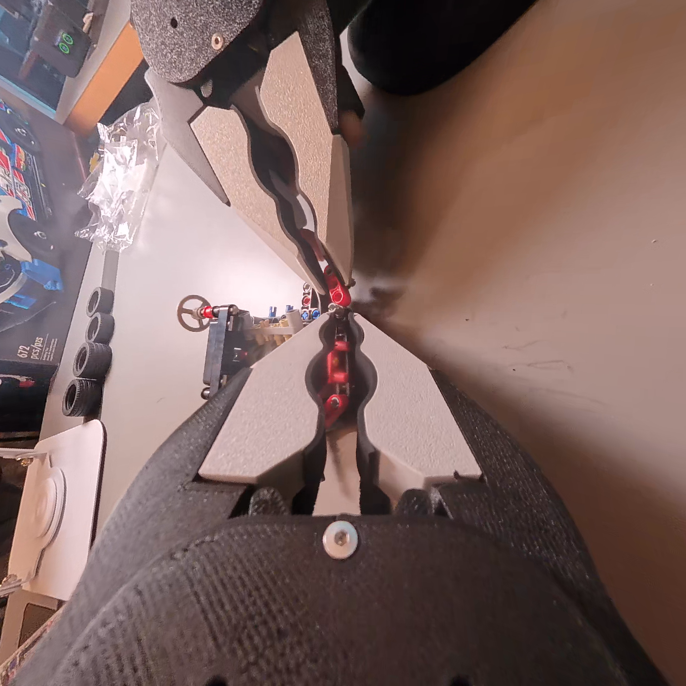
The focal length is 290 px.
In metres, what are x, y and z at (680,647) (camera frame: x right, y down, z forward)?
(0.104, 0.094, 0.089)

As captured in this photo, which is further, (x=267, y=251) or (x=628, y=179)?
(x=267, y=251)

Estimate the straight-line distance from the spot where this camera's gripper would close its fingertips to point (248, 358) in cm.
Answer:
6.0

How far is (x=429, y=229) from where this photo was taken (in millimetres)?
165

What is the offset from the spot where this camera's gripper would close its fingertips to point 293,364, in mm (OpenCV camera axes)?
(-17, 22, -55)

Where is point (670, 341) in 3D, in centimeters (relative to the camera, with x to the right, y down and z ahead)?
(11.9, -0.1, 10.4)

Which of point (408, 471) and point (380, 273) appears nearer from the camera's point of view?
point (408, 471)

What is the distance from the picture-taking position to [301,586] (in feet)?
0.15

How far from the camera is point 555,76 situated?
145 mm

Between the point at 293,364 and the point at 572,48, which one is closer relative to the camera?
the point at 293,364

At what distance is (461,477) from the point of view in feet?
0.21

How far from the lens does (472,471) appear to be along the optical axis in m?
0.07

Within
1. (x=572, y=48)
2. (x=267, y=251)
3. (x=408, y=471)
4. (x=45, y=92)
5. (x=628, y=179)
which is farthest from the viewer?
(x=45, y=92)

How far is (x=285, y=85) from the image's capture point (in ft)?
0.40

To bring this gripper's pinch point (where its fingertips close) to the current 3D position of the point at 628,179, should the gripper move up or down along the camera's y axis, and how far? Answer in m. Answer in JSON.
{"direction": "up", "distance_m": 0.054}

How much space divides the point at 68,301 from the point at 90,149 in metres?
0.27

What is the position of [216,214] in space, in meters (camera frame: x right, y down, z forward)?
(-0.129, -0.131, 0.294)

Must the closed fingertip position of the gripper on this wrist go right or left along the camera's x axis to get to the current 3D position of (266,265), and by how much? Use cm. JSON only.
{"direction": "left", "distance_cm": 6.2}

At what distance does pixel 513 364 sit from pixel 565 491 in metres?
0.05

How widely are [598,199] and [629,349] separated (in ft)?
0.22

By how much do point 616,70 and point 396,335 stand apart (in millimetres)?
156

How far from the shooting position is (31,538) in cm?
33.7

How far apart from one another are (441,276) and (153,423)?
0.924ft

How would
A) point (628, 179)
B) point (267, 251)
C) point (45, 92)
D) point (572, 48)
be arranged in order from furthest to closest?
point (45, 92)
point (267, 251)
point (572, 48)
point (628, 179)

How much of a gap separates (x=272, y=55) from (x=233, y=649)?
182mm

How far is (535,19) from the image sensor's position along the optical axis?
157 mm

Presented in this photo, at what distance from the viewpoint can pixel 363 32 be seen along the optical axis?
0.665 ft
